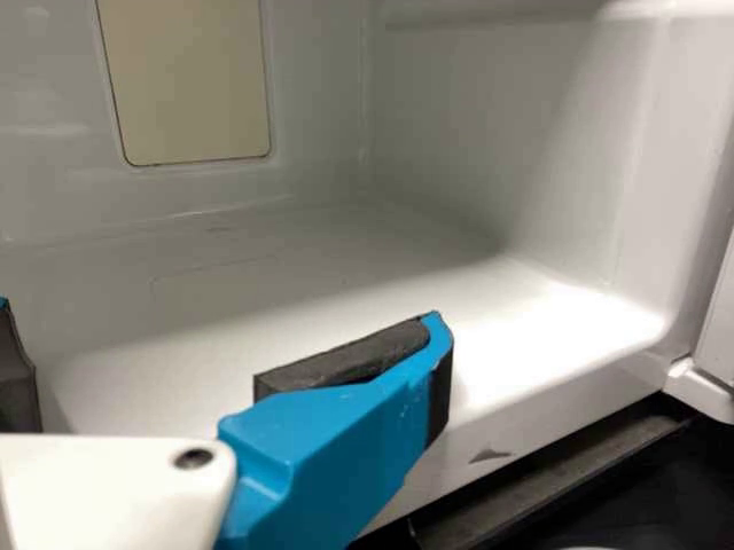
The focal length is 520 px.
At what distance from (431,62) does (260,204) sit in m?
0.165

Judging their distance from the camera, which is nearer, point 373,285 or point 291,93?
point 373,285

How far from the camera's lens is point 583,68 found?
0.805 feet

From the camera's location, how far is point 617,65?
0.229 metres

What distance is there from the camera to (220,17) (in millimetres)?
349

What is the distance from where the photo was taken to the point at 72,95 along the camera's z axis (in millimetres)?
320

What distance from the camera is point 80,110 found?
0.325 metres

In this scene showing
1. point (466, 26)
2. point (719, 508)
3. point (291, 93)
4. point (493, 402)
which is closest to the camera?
point (493, 402)

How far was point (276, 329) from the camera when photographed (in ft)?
0.772

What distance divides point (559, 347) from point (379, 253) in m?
0.131

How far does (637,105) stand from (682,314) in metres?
0.094

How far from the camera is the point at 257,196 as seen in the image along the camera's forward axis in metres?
0.403

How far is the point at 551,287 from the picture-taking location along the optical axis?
0.278 metres

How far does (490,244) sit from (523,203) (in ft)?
0.123

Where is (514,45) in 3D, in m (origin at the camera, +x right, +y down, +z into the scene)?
(0.081, -0.124, 0.282)

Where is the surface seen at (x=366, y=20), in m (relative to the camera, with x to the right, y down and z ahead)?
(0.000, -0.194, 0.397)

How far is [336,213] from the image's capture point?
39.0 centimetres

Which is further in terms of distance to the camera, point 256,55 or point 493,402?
point 256,55

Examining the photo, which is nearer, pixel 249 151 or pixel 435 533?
pixel 435 533

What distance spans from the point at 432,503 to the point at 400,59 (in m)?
0.304

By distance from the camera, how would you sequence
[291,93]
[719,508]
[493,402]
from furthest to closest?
1. [291,93]
2. [719,508]
3. [493,402]

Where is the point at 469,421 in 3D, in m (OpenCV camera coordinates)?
(0.037, 0.054, 0.186)
